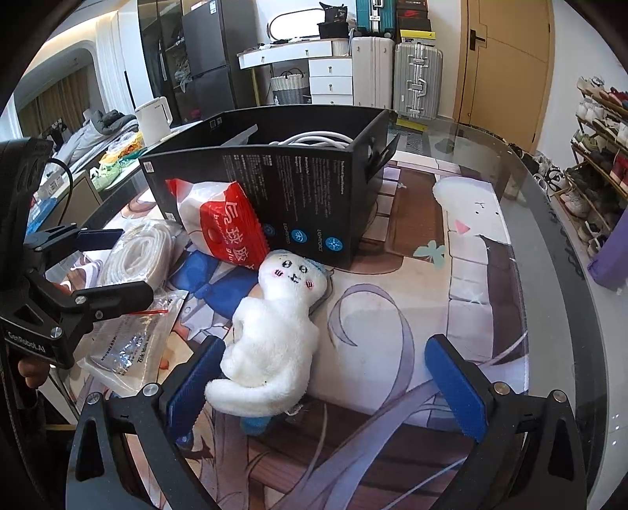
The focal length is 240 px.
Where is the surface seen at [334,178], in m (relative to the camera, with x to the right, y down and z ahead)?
(0.004, -0.042, 0.103)

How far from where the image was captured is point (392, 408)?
0.320ft

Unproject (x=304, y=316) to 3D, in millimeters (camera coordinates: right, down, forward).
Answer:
(-9, 19, 102)

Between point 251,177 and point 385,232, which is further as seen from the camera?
point 385,232

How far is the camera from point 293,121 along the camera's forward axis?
195 mm

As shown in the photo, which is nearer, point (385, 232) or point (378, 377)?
point (378, 377)

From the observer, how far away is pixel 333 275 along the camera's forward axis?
0.489 ft

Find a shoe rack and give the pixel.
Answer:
[597,130]

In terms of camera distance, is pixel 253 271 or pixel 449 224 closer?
pixel 253 271

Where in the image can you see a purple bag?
(612, 255)

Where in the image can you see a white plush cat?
[275,334]

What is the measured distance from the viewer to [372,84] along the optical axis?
1350mm

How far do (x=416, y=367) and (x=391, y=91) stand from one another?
6.284 ft

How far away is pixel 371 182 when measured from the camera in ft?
0.50

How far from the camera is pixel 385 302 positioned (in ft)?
0.44

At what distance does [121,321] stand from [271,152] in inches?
5.94

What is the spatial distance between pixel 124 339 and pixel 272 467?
123 mm

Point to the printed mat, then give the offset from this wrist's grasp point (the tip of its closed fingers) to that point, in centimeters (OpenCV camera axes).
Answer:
(451,275), offset (8.3, -3.4, 1.6)

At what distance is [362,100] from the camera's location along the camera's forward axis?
1483 millimetres

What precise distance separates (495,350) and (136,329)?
22.4cm

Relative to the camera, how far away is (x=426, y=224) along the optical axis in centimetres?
17.7
